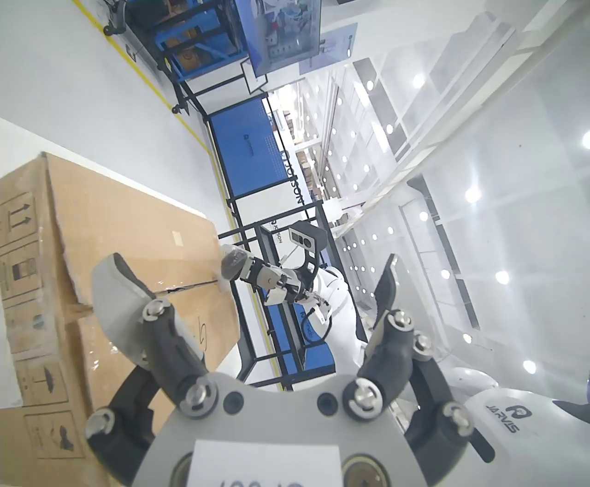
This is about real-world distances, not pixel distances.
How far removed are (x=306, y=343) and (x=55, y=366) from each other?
1.363 meters

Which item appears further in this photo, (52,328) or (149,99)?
(149,99)

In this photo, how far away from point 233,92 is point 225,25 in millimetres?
1136

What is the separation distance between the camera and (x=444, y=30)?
2946 millimetres

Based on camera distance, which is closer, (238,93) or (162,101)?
(162,101)

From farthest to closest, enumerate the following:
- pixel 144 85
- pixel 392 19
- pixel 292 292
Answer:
1. pixel 392 19
2. pixel 144 85
3. pixel 292 292

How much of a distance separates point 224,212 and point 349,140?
4.615 meters

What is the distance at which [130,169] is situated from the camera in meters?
1.418

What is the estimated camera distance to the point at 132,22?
1.653 meters

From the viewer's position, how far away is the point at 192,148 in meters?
2.604

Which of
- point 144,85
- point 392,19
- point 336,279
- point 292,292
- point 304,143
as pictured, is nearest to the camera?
point 292,292

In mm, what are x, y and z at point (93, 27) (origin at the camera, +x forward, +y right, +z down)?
(1364, -1343, -1563)

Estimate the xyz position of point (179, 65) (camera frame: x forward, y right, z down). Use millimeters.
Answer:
(2462, -1199, -2128)

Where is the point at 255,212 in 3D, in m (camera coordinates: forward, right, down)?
(3.282, -0.395, -0.518)

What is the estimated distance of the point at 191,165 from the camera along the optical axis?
242.6 cm

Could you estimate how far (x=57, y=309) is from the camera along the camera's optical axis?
0.131 meters

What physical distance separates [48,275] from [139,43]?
3.030 meters

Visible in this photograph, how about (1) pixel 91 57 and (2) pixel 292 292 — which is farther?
(1) pixel 91 57

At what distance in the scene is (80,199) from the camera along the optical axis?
0.168m

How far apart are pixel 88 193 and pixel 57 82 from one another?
1530 mm

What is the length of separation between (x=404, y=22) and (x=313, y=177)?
356.3 centimetres

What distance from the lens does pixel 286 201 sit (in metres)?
3.264

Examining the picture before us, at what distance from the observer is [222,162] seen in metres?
3.319
